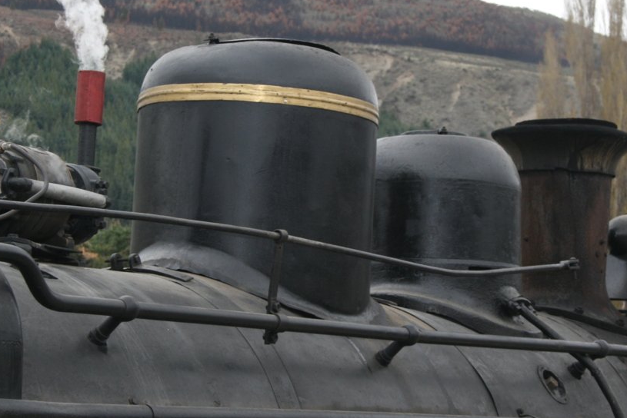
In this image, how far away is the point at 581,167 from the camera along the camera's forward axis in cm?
695

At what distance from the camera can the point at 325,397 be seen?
13.6 ft

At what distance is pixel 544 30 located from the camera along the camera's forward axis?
74.4m

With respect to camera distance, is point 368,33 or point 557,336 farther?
point 368,33

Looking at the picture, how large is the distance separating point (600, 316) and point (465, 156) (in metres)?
1.46

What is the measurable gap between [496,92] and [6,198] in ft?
205

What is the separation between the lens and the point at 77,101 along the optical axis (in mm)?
5268

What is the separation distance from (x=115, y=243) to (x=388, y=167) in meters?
14.4

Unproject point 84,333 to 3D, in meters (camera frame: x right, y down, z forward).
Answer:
(-0.68, 0.37, 3.55)

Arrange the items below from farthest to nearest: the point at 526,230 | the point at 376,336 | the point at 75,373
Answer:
the point at 526,230 → the point at 376,336 → the point at 75,373

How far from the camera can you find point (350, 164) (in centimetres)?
496

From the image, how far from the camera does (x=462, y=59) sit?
6866 cm

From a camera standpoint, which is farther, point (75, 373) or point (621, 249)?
point (621, 249)

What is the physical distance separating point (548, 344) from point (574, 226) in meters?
2.27

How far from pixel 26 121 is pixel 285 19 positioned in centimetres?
2536

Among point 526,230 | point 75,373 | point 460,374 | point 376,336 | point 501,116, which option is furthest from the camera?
point 501,116

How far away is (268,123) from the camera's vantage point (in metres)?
4.77

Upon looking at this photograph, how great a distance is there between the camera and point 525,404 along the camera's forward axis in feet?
16.5

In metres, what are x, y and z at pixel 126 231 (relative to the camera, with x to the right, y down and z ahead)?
(-3.22, 0.39, 20.67)

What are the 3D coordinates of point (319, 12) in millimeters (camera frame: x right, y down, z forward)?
(337, -10830, 65439)

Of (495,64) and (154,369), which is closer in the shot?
(154,369)

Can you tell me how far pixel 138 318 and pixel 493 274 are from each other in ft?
7.61

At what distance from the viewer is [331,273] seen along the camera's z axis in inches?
191
